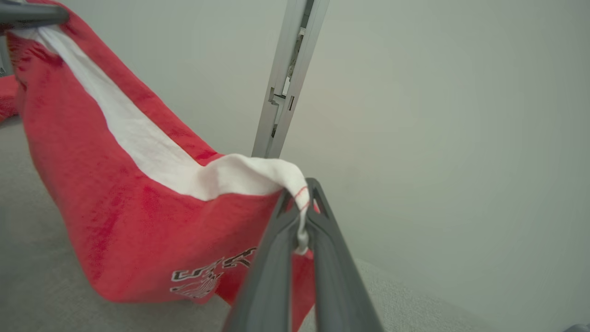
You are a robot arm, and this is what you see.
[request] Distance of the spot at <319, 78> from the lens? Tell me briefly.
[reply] In this image, the depth of the spot at <319, 78> is roughly 52.3 cm.
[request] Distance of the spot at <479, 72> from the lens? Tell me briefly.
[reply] In this image, the depth of the spot at <479, 72> is roughly 44.2 cm.
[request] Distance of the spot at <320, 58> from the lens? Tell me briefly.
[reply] In this image, the depth of the spot at <320, 58> is roughly 50.9 cm.
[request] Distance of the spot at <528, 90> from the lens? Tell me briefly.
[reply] In this image, the depth of the spot at <528, 90> is roughly 42.9 cm.
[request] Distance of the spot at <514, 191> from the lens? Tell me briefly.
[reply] In this image, the depth of the spot at <514, 191> is roughly 49.5 cm.
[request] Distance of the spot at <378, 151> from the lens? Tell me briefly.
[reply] In this image, the depth of the spot at <378, 151> is roughly 54.3 cm.
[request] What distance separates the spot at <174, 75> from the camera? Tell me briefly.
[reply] The spot at <174, 75> is at a depth of 61.4 cm.
